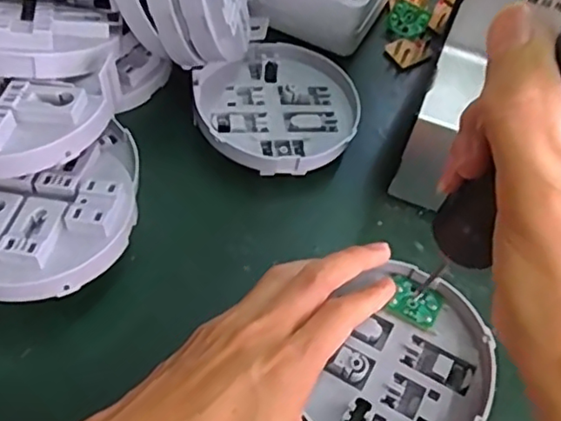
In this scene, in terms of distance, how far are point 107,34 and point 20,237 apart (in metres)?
0.126

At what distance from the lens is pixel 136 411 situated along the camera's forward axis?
0.267 m

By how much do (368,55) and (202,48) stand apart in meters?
0.149

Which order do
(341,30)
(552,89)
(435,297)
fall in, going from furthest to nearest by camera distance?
(341,30) → (435,297) → (552,89)

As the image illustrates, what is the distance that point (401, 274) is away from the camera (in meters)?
0.335

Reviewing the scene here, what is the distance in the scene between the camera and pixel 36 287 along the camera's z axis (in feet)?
0.938

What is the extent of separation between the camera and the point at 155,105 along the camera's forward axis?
0.412 m

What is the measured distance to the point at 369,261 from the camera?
32.0 cm

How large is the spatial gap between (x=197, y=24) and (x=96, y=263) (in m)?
0.141

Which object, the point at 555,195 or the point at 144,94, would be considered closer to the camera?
the point at 555,195

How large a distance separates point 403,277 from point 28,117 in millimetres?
215

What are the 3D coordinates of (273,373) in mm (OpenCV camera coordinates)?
(-3, 72, 266)

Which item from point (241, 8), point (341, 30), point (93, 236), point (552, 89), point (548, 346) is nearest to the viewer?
point (552, 89)

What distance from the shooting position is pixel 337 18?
405 mm

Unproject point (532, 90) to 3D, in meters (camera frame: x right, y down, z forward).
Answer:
(0.068, -0.033, 0.165)

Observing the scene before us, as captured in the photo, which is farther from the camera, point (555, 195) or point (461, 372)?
point (461, 372)

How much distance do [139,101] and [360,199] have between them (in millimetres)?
159

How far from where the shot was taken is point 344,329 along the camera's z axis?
295 millimetres

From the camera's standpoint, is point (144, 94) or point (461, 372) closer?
point (461, 372)

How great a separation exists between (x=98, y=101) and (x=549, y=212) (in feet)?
0.756

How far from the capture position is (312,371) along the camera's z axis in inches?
10.81

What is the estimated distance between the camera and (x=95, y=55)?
1.062ft

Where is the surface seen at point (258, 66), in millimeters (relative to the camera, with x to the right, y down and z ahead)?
(-15, -99, 418)
